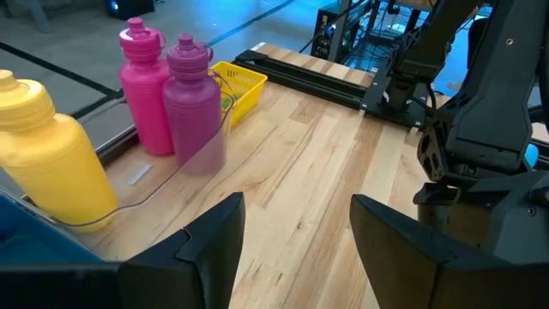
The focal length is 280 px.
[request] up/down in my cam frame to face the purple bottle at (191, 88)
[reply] Up.
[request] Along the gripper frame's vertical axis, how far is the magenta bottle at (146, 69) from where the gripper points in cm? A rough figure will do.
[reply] 4 cm up.
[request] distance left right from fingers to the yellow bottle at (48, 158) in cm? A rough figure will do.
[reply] 22 cm to the left.
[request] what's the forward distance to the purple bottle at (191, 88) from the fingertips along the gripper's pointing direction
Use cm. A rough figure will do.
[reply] 24 cm.
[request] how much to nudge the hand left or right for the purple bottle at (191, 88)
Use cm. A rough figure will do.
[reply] 11 cm to the left.
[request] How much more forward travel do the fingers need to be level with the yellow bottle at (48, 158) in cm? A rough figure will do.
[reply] 14 cm.
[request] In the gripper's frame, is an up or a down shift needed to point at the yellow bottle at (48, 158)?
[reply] Down.
